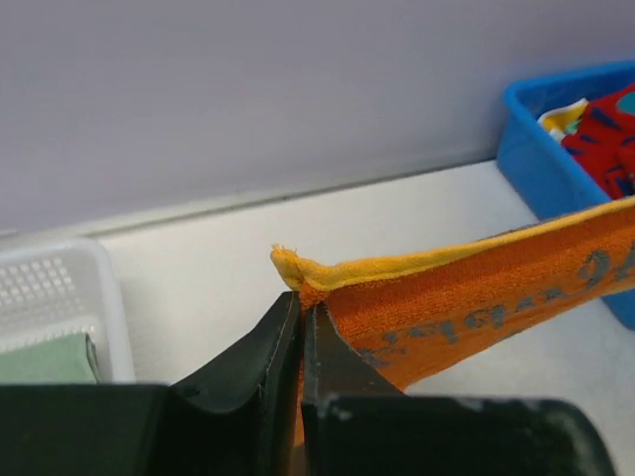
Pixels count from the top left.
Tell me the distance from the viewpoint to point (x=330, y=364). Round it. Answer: Looking through the camera, point (x=330, y=364) is about 3 inches away.
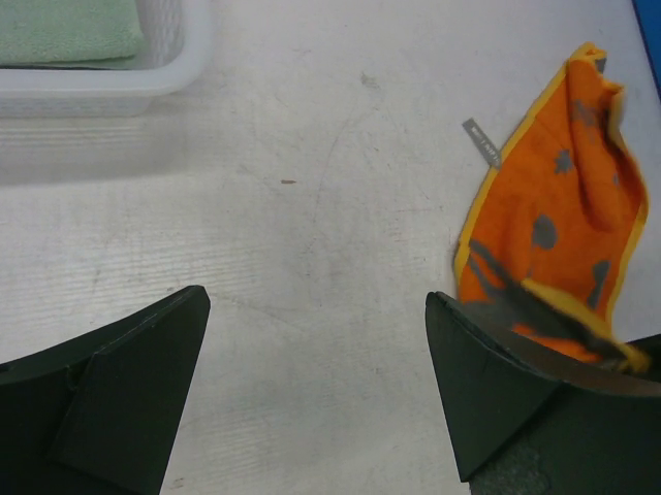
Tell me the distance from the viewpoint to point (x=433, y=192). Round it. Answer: Looking through the camera, point (x=433, y=192) is about 15 inches away.
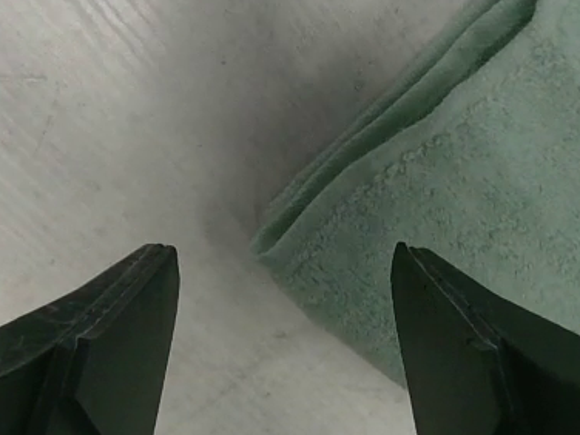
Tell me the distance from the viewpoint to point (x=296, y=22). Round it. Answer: Looking through the camera, point (x=296, y=22) is about 6 inches away.
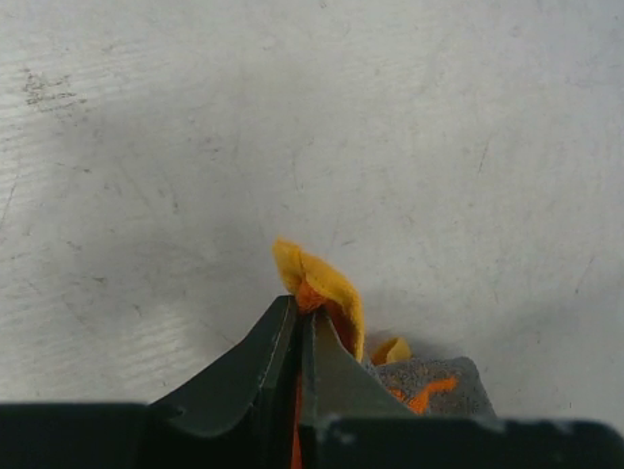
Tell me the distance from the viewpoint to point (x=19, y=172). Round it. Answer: Looking through the camera, point (x=19, y=172) is about 7 inches away.
